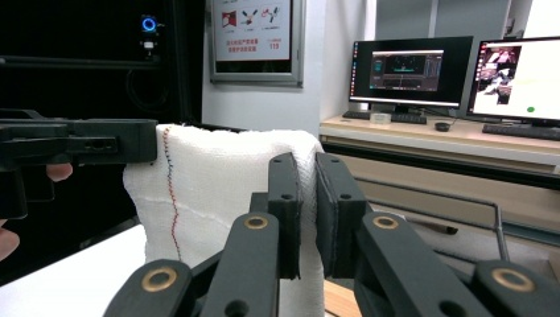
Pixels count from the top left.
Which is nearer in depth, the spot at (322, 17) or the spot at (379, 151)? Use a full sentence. In the comparison between the spot at (322, 17) and the spot at (379, 151), the closer to the camera is the spot at (379, 151).
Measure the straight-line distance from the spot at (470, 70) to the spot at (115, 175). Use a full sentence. In the real scene, the spot at (470, 70) and the spot at (115, 175) are separated by 200 centimeters, point to point.
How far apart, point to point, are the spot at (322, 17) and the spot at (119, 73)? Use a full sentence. The spot at (322, 17) and the spot at (119, 73) sit about 102 centimeters from each other.
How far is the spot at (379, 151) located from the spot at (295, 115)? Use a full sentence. The distance of the spot at (379, 151) from the spot at (295, 115) is about 60 centimeters.
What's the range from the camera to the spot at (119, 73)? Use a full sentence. The camera sees the spot at (119, 73) at a depth of 141 centimeters.
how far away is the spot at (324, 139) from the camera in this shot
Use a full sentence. The distance from the camera to the spot at (324, 139) comes out to 150 centimeters.
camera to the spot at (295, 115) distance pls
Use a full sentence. Relative to the camera, the spot at (295, 115) sits at a depth of 154 centimeters.
